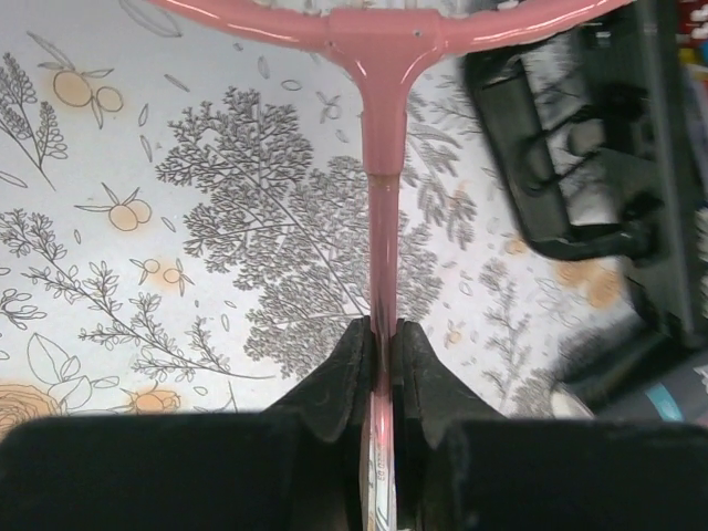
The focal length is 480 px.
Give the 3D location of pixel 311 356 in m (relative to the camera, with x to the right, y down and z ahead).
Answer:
(-0.021, 0.047, 0.249)

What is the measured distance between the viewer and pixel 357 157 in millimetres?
212

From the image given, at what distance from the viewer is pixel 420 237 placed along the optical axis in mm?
241

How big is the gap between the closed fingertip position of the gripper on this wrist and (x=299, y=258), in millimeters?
87

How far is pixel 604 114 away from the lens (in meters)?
0.20

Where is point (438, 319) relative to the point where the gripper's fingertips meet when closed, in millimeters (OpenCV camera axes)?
(37, 10, 119)

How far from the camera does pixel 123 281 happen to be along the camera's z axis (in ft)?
0.67

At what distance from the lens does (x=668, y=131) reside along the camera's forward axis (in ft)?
0.64

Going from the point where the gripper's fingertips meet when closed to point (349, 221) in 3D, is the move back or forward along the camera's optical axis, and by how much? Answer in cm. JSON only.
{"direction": "forward", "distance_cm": 7.6}

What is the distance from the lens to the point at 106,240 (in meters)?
0.19

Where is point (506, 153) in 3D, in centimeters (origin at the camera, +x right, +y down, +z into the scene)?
(7.0, -5.2, 21.5)

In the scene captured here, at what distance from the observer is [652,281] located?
0.875 feet

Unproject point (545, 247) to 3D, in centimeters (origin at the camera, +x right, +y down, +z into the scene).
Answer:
(10.4, -1.0, 24.9)

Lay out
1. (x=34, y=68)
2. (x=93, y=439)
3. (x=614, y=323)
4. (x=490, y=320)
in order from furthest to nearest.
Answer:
1. (x=614, y=323)
2. (x=490, y=320)
3. (x=34, y=68)
4. (x=93, y=439)

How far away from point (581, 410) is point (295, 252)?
22.2 centimetres

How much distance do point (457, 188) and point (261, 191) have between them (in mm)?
96

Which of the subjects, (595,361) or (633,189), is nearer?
(633,189)

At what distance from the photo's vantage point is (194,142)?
0.621 feet

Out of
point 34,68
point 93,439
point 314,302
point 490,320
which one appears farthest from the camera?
point 490,320

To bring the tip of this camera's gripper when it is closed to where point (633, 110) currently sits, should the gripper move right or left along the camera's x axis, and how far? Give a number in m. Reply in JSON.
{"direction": "right", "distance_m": 0.110}

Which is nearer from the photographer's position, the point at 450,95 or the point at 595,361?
the point at 450,95

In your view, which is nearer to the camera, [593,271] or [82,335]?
[82,335]

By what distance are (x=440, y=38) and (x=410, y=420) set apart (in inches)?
2.75

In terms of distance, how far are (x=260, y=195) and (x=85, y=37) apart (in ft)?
0.26

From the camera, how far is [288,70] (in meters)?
0.19

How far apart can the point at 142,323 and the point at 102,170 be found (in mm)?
67

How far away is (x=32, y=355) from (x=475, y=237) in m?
0.21
